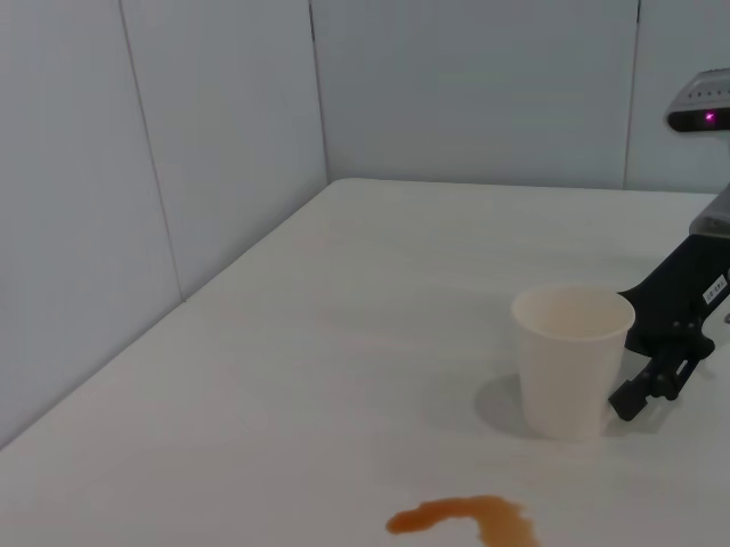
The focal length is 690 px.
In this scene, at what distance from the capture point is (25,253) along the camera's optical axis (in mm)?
483

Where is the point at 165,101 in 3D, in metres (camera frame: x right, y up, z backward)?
(-0.170, 0.155, -0.620)

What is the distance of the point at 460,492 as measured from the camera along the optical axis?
1.348 ft

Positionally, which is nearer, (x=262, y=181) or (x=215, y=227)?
(x=215, y=227)

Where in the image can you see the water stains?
(493, 513)

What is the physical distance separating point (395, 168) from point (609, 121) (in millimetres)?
280

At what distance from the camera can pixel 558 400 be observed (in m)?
0.433

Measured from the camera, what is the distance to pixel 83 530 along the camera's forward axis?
1.314 feet

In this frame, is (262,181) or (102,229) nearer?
(102,229)

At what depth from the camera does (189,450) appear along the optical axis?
0.459m

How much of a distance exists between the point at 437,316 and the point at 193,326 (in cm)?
21.5

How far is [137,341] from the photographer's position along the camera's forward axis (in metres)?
0.594

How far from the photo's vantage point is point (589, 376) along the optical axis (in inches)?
16.64

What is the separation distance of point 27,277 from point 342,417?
0.239 meters

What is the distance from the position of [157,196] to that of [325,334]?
195 millimetres

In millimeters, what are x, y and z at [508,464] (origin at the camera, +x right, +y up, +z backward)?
(93, -116, -432)

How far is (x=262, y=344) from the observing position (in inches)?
22.75

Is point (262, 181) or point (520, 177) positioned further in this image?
point (520, 177)
